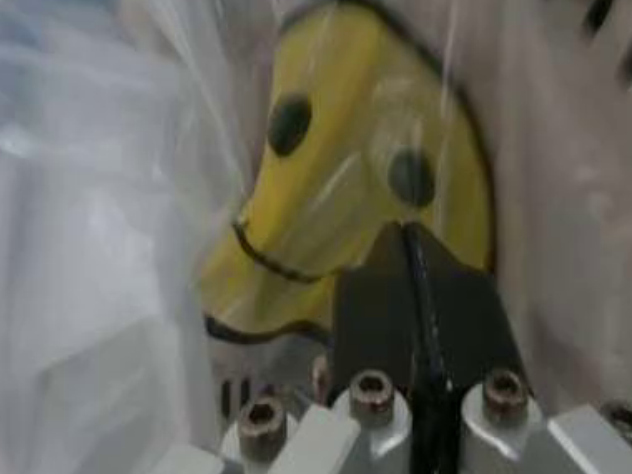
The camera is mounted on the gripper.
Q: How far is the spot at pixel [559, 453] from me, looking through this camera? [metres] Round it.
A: 0.07 m.
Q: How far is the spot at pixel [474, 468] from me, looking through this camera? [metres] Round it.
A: 0.09 m.
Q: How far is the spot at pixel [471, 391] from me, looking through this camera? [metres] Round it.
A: 0.09 m.
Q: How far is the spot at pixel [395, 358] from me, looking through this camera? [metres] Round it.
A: 0.10 m.
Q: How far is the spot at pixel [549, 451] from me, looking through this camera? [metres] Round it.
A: 0.07 m.
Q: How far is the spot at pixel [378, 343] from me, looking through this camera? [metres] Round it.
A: 0.10 m.
